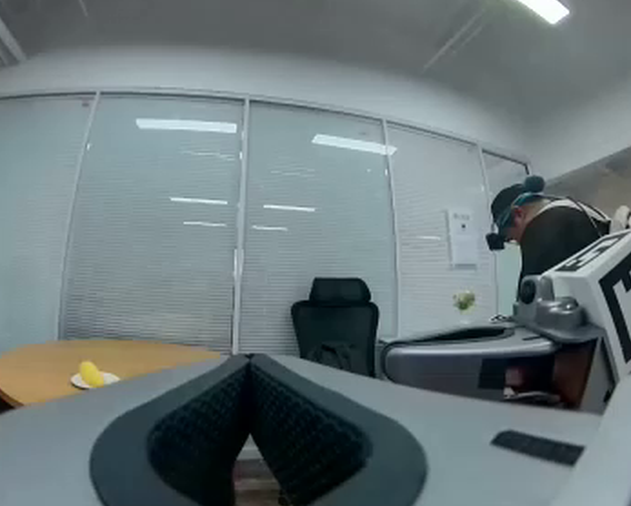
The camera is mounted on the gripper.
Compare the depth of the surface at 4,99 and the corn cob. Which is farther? the surface at 4,99
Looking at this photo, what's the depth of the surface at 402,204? roughly 2.05 m
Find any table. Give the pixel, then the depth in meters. 150,357, 1.06 m
